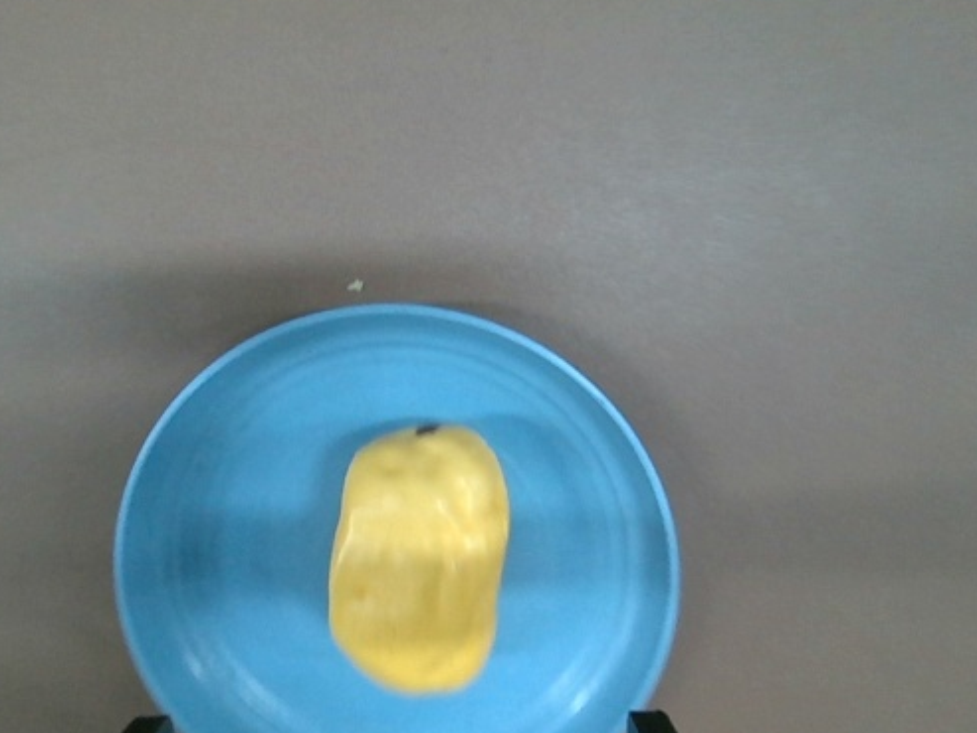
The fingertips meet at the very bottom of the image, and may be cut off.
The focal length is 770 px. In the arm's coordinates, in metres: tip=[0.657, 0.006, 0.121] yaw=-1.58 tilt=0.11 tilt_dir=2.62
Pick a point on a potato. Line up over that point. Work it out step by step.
Potato: pixel (419, 559)
Where the gripper would land: (429, 589)
Offset right in the picture ≈ -0.003 m
Offset up in the picture ≈ 0.010 m
Picture right, in the arm's axes = (cos(yaw), sin(yaw)) = (cos(-1.58), sin(-1.58)) = (-0.009, -1.000)
Picture up, in the arm's axes = (-sin(yaw), cos(yaw)) = (1.000, -0.009)
Move = offset right * picture right + offset up * picture up = -0.003 * (-0.009, -1.000) + 0.010 * (1.000, -0.009) = (0.010, 0.003) m
New position = tip + move = (0.657, 0.006) + (0.010, 0.003) = (0.667, 0.009) m
Length of the move = sqrt(0.010^2 + 0.003^2) = 0.010 m
Lined up before the move (within 0.02 m)? 0.010 < 0.02, so yes
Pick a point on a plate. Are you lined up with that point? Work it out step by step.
Plate: pixel (211, 625)
Where the gripper would land: (429, 589)
Offset right in the picture ≈ -0.086 m
Offset up in the picture ≈ -0.032 m
Picture right, in the arm's axes = (cos(yaw), sin(yaw)) = (cos(-1.58), sin(-1.58)) = (-0.009, -1.000)
Picture up, in the arm's axes = (-sin(yaw), cos(yaw)) = (1.000, -0.009)
Move = offset right * picture right + offset up * picture up = -0.086 * (-0.009, -1.000) + (-0.032) * (1.000, -0.009) = (-0.031, 0.086) m
New position = tip + move = (0.657, 0.006) + (-0.031, 0.086) = (0.626, 0.092) m
Length of the move = sqrt((-0.031)^2 + 0.086^2) = 0.091 m
Lined up (within 0.02 m)? 0.091 >= 0.02, so no
